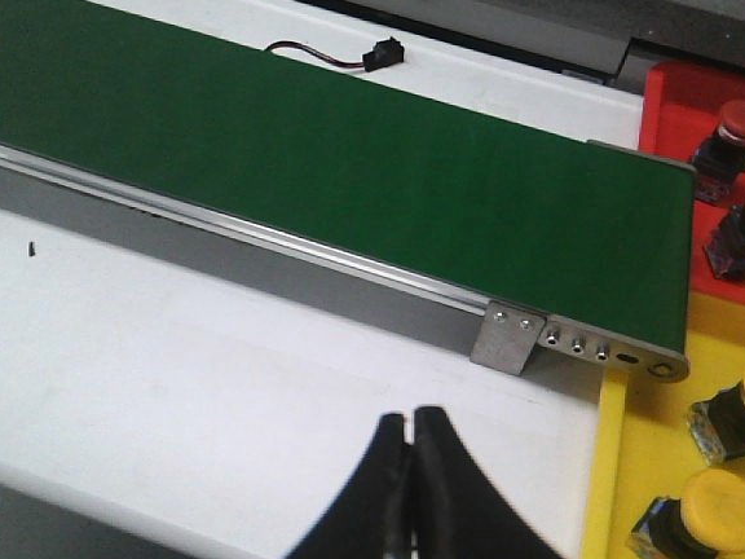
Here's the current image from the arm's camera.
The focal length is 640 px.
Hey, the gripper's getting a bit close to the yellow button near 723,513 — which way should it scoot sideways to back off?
Left.

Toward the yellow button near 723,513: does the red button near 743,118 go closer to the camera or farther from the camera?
Closer.

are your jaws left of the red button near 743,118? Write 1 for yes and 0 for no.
1

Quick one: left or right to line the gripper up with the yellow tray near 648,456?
Right.

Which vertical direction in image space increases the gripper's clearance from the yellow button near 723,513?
Up.

